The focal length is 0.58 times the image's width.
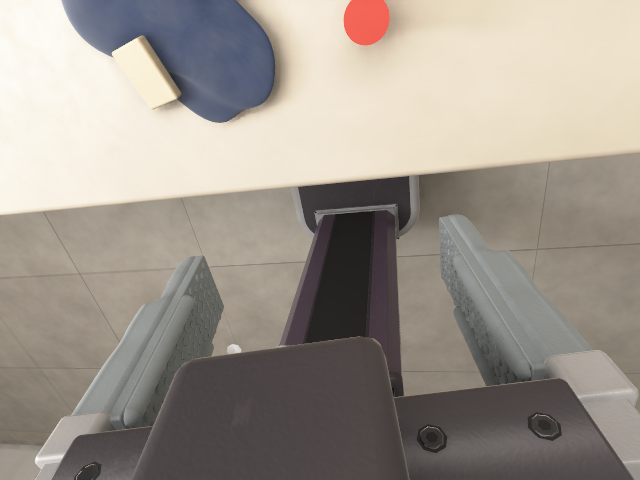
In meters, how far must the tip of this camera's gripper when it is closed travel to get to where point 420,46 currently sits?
0.460

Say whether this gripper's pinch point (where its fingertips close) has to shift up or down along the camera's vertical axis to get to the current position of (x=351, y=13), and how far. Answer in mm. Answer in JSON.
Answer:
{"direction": "up", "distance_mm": 267}

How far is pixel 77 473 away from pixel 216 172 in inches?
24.22

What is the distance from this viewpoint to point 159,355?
0.108 meters

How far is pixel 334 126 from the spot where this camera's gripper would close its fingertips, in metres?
0.459

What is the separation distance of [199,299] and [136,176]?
2.025ft

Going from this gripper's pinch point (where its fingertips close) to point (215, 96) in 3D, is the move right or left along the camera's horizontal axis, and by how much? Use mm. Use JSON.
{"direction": "left", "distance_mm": 157}

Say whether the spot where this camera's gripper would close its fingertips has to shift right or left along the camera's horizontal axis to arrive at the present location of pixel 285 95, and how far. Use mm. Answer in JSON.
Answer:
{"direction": "left", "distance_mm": 53}

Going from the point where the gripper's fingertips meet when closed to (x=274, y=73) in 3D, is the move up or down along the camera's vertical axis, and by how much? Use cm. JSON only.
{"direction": "up", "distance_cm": 24.3}

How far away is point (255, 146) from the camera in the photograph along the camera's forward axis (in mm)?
613

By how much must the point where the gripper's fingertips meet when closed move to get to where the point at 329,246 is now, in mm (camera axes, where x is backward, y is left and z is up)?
(-884, -25, -8)

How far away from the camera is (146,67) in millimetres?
539

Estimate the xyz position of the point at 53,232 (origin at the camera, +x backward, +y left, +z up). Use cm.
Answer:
(-178.4, 126.0, 3.5)

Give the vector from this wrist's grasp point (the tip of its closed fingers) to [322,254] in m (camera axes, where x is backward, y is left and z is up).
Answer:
(-0.855, -0.005, -0.029)

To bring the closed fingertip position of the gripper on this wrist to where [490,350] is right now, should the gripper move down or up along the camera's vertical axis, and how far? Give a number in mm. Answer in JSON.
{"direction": "down", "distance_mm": 21}

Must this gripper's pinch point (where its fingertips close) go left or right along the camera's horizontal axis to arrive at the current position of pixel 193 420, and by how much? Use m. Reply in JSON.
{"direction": "left", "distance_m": 0.018}

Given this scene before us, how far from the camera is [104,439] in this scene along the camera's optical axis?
7.3 centimetres

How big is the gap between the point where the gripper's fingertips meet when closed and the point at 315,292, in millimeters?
723

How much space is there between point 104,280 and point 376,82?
1842 millimetres

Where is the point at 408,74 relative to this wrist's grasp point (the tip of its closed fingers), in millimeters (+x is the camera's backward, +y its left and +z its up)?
(-368, -121, 241)
